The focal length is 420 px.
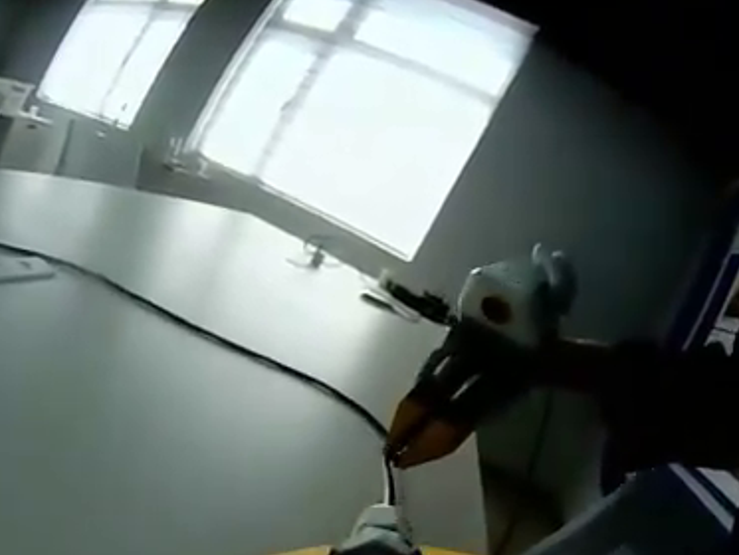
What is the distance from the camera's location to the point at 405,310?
156.5cm

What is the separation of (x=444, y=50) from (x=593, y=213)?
138.1 centimetres

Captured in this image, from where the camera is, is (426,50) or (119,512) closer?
(119,512)

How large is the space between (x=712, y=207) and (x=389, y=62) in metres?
2.246

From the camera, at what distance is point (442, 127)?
2.440 m

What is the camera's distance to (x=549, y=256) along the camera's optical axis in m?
0.304

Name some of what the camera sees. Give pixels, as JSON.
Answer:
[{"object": "cable gland", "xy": [377, 546]}]

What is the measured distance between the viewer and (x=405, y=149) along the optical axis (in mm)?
2491

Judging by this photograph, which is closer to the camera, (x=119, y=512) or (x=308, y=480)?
(x=119, y=512)

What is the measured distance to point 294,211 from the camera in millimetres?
2617

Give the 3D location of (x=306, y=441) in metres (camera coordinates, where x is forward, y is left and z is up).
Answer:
(0.374, 0.061, -0.154)

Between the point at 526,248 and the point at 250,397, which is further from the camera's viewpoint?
the point at 526,248

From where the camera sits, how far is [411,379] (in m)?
0.755

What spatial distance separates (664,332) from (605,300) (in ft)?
1.403

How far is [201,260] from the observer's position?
808 millimetres

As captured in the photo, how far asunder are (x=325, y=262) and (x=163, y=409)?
137.8 cm

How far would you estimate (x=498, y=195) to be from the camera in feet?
7.666

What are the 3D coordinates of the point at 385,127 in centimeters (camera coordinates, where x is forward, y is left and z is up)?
(252.2, -9.5, 94.6)
